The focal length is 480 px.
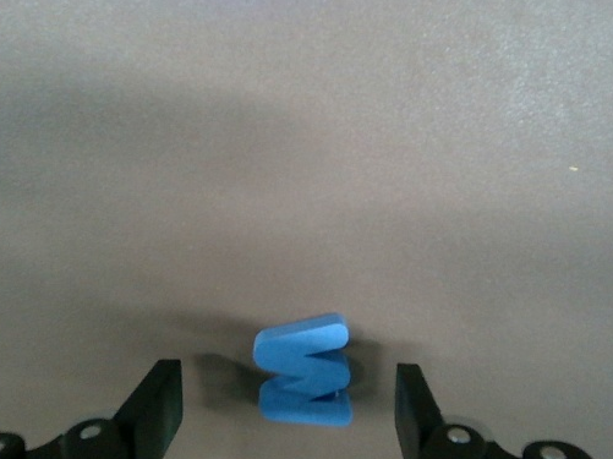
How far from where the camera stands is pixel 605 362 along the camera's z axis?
16.3 centimetres

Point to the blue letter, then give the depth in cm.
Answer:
(304,371), 15.6 cm

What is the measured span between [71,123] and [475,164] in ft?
0.403

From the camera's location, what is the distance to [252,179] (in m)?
0.146

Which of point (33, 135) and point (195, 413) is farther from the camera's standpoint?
point (195, 413)

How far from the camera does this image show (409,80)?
0.138 meters

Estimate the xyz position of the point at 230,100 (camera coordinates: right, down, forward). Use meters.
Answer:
(-0.022, -0.038, 0.140)

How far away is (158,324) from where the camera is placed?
15.9cm

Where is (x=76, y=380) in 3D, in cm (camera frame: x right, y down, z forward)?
(-7.9, 5.1, 16.5)

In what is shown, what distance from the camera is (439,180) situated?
0.146m

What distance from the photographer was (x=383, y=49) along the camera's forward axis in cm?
13.5

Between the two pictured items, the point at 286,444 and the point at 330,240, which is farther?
the point at 286,444

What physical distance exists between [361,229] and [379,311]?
0.095 feet

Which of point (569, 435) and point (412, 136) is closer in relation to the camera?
point (412, 136)

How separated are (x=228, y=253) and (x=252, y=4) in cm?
7.5

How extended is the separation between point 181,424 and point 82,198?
85 millimetres

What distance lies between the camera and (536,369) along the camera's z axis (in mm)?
163

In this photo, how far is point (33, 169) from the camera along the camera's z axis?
0.477ft
